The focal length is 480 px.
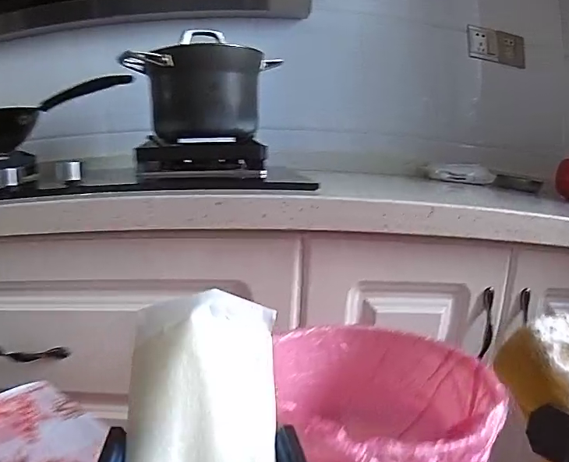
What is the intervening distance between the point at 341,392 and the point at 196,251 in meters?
0.24

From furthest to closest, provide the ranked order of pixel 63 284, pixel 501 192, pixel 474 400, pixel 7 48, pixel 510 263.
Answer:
pixel 7 48
pixel 501 192
pixel 510 263
pixel 63 284
pixel 474 400

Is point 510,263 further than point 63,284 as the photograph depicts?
Yes

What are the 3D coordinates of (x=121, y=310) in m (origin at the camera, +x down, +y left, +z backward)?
(0.099, 0.207, -0.585)

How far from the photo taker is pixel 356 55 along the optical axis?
111.7 cm

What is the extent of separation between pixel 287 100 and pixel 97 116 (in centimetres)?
45.5

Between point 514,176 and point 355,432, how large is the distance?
35.93 inches

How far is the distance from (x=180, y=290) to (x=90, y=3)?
75.0cm

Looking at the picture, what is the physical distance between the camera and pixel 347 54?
1114 mm

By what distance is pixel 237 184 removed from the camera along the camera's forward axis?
634mm

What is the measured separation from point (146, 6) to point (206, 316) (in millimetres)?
1032

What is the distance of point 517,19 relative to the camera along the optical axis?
1.13 metres

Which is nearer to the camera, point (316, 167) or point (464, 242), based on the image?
point (464, 242)

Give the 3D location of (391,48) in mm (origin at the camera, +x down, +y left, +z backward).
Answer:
(-457, -275, -1121)

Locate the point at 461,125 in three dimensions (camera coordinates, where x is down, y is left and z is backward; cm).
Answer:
(-28.5, -45.8, -116.9)

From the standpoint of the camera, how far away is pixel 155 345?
11.7 centimetres

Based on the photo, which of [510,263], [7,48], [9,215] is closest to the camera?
[9,215]

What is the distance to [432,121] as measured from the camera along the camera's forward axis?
116.2 centimetres

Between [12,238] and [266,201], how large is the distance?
1.070 ft

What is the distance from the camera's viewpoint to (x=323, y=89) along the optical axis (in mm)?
1125

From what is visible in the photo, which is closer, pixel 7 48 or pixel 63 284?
pixel 63 284

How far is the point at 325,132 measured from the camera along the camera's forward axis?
1144mm

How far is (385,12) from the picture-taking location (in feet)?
3.62
